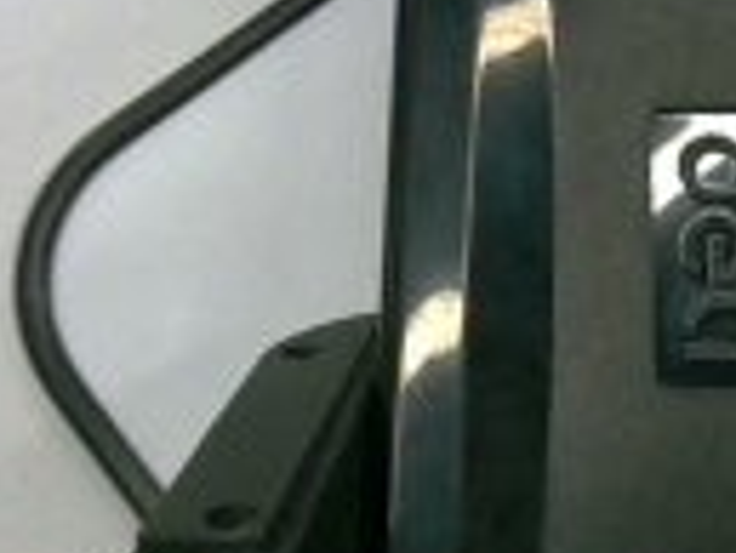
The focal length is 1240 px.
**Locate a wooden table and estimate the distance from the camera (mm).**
Not in the image.

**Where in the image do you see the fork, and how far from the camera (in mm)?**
Not visible.

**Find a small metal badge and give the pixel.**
(716, 242)

